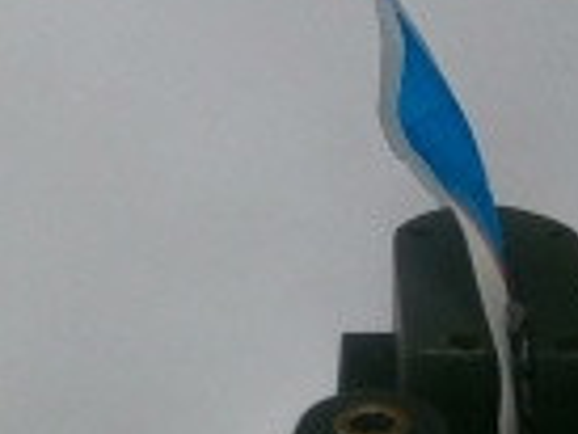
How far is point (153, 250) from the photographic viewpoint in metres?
0.24

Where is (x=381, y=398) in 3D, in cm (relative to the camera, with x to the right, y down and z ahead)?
(0.9, 1.7, 8.2)

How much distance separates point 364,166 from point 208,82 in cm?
5.0

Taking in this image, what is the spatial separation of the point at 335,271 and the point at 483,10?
102mm

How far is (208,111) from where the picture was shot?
26.4 centimetres

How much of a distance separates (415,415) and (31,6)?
223 millimetres

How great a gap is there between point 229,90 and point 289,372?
3.30 inches

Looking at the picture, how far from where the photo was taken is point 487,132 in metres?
0.27

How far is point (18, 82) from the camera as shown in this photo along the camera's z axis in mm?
263

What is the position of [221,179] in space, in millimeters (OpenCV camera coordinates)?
(-17, -10, 256)

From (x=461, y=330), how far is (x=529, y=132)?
192 millimetres

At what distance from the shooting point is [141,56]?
10.62 inches

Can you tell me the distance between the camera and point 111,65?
0.27 m

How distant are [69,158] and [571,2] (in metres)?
0.16

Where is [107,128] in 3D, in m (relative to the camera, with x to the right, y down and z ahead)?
(-0.047, -0.023, 0.259)

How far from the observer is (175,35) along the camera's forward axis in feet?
0.90

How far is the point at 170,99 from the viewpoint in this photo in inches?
10.44

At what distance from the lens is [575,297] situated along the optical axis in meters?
0.10
